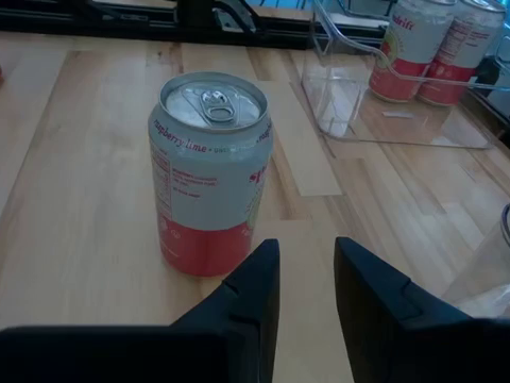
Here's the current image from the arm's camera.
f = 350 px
How far apart sideways are the gripper tips and the red soda can at pixel (422,17), and in what direction?
1. right: 15.6 cm
2. left: 15.6 cm
1
how much further forward from fingertips to the red soda can at pixel (422,17)
1. 31.7 cm
2. 48.6 cm
3. 20.7 cm
1
